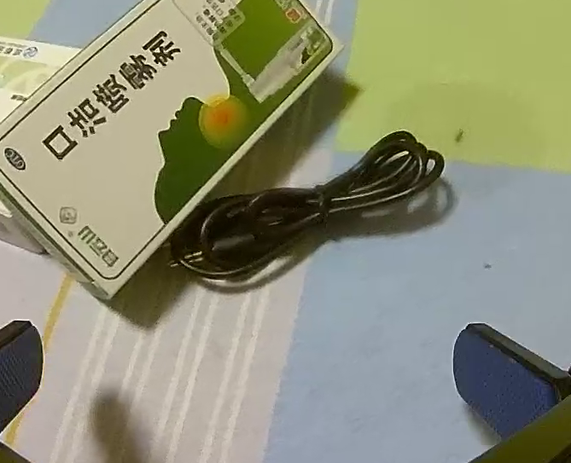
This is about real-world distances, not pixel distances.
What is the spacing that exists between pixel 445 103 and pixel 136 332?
0.433 ft

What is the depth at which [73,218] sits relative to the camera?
165mm

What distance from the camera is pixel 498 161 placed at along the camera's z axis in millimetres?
206

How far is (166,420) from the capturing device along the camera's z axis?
174 mm

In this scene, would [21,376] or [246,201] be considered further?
[246,201]

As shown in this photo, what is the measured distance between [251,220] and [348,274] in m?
0.034

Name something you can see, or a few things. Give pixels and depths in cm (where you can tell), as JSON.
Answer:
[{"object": "green box", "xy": [165, 98], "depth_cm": 17.8}, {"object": "coiled black cable", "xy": [309, 208]}]

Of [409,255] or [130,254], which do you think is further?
[409,255]

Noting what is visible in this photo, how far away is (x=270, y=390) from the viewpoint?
0.578 ft

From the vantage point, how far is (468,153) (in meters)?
0.209

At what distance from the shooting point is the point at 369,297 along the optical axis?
0.188m

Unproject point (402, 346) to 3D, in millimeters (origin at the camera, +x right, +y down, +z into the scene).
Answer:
(34, 33, 179)

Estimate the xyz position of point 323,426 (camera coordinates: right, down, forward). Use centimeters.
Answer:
(1.1, 5.4, 17.0)

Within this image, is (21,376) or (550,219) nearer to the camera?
(21,376)

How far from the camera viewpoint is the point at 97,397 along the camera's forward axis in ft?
0.587

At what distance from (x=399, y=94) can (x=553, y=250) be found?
8.0cm

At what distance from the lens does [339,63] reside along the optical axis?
0.768ft

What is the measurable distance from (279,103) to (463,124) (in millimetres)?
67
